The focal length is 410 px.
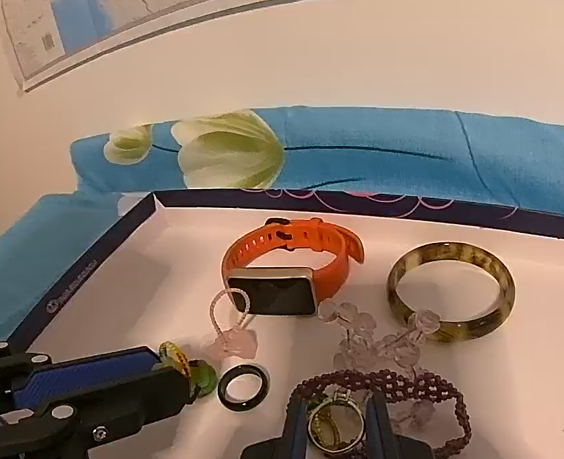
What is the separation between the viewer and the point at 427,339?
0.537ft

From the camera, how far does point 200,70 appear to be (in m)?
0.36

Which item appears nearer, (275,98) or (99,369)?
(99,369)

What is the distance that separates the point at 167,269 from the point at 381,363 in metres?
0.15

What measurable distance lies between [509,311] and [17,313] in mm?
326

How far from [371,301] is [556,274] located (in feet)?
0.33

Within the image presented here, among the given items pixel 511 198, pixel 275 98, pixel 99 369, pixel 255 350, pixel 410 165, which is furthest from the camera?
pixel 275 98

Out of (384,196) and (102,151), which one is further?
(102,151)

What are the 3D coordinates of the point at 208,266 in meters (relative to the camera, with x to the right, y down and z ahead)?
(-0.044, 0.021, 0.245)

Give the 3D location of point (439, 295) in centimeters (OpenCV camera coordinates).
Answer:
(7.5, 3.0, 18.4)

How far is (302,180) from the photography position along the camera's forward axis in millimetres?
338

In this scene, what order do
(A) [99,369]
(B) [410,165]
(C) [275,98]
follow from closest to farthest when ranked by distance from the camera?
1. (A) [99,369]
2. (B) [410,165]
3. (C) [275,98]

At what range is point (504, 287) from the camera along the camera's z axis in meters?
0.17

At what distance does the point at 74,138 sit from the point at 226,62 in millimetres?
294

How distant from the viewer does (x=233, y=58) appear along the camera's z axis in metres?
0.34

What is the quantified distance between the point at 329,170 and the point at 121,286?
0.17 metres

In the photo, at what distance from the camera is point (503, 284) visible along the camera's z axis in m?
0.17

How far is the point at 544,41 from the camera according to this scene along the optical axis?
20.9 cm

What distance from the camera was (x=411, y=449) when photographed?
84 mm

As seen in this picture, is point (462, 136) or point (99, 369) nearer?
point (99, 369)

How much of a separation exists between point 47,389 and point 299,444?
9.4 centimetres

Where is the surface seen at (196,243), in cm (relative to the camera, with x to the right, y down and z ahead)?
(-5.6, 0.8, 26.9)

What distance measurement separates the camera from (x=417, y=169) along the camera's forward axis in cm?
27.8
